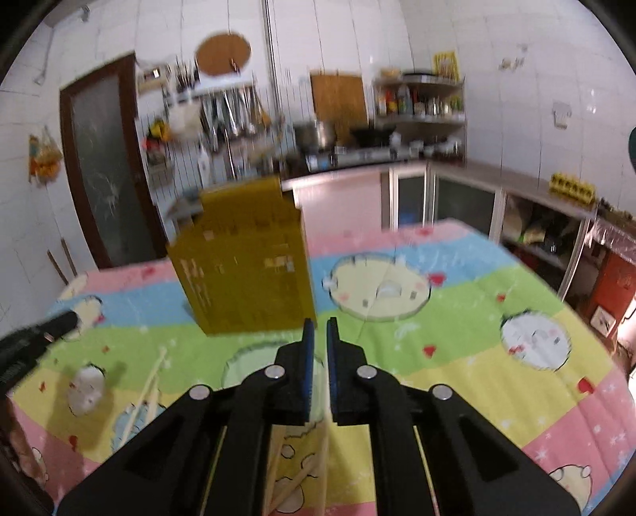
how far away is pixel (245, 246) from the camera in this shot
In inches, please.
9.1 in
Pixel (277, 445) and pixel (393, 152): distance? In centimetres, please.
149.7 cm
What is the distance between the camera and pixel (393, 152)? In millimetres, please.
1323 mm
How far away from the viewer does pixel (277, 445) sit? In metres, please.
0.159 m
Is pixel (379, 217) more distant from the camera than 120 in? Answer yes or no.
No
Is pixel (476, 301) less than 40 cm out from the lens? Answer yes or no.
Yes
